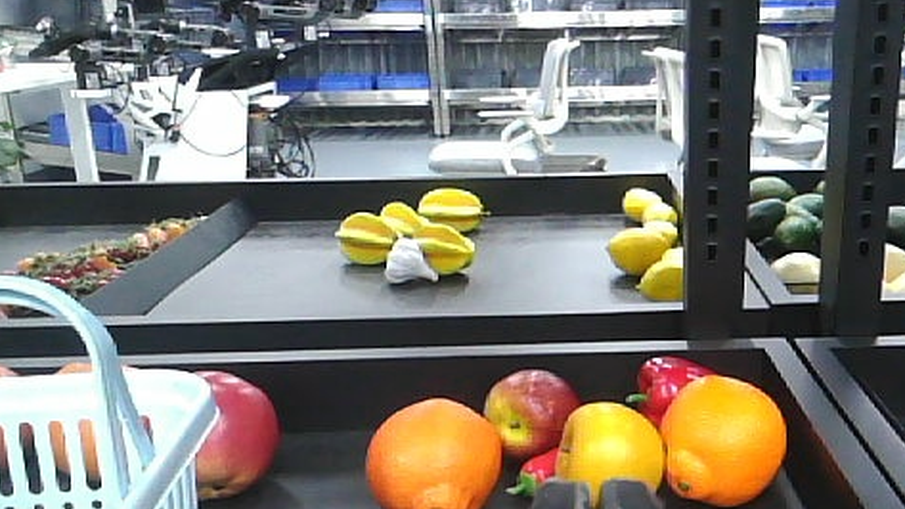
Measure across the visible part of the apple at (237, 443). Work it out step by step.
Physical span: about 8.7 cm
Opposite edges: (237, 495), (239, 378)
Span in pixels = sqrt((239 - 237)^2 + (495 - 378)^2) = 117 px
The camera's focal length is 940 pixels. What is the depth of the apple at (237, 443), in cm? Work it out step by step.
Distance from the camera = focal length * physical span / span in pixels = 940 * 8.7 / 117 = 69.9 cm
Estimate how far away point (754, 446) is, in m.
0.676
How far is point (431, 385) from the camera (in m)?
0.825
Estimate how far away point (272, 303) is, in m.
1.170
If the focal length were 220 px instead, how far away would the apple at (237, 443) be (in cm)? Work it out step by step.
Distance from the camera = focal length * physical span / span in pixels = 220 * 8.7 / 117 = 16.4 cm
